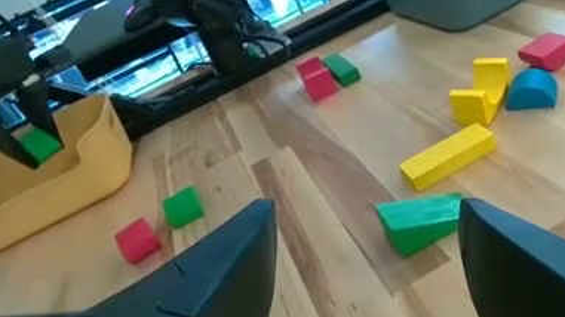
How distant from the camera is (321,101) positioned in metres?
0.54

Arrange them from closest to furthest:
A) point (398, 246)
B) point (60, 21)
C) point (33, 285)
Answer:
point (398, 246) < point (33, 285) < point (60, 21)

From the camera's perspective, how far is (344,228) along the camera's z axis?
1.169 feet

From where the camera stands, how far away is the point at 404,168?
1.178 ft

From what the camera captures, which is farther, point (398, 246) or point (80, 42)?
point (80, 42)

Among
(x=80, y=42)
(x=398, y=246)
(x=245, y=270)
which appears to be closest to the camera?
(x=245, y=270)

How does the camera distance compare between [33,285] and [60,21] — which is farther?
[60,21]

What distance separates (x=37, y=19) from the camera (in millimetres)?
2769

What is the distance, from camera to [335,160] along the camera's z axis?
432 mm

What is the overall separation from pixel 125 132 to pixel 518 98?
45.0 centimetres

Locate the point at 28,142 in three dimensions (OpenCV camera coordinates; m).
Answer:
(-0.266, -0.017, 0.537)

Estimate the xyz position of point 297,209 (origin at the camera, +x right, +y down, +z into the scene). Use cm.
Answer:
(1.3, 4.1, 39.9)

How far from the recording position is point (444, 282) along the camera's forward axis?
28.1 cm

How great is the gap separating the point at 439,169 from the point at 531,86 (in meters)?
0.10

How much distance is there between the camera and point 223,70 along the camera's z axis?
0.68 metres

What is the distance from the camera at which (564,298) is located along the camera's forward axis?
0.212ft

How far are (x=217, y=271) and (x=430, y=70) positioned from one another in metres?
0.47

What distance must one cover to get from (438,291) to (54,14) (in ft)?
9.72

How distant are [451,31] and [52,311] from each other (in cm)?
49.3

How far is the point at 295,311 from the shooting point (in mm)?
313

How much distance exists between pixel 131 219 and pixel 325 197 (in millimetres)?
214

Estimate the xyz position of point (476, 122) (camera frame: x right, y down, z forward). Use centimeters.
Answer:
(16.0, -3.0, 38.3)

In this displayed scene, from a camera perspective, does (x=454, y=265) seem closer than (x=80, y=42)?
Yes
